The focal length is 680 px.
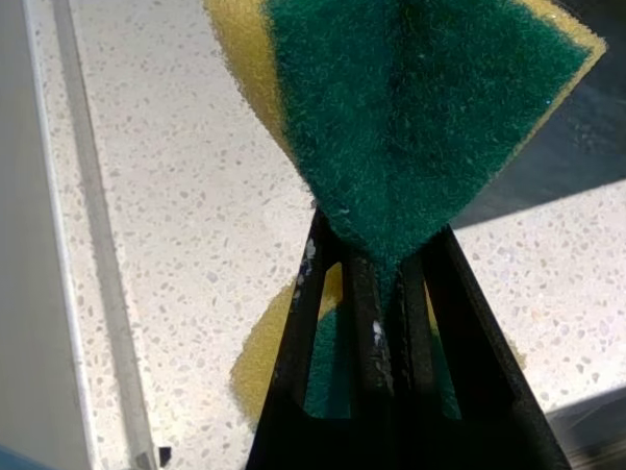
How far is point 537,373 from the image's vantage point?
302 mm

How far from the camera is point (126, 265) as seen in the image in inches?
13.28

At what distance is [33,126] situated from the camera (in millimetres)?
319

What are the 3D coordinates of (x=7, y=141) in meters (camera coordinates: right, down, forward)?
(-0.125, -0.038, 0.277)

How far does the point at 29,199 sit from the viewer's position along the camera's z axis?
0.28 meters

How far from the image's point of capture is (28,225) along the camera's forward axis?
0.27m

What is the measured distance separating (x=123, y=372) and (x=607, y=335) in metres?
0.22

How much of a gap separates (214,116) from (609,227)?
0.22 m

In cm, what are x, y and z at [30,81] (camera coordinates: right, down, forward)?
(-14.3, -7.8, 34.3)

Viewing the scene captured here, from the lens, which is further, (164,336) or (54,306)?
(164,336)

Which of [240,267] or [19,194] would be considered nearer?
[19,194]

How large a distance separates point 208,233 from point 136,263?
38 millimetres

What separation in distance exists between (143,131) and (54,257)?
0.11 meters

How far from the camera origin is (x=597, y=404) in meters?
0.31

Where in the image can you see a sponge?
[399, 72]

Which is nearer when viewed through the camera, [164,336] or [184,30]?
[164,336]

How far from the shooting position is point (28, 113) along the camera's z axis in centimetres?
32.0

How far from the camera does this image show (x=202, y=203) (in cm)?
35.3
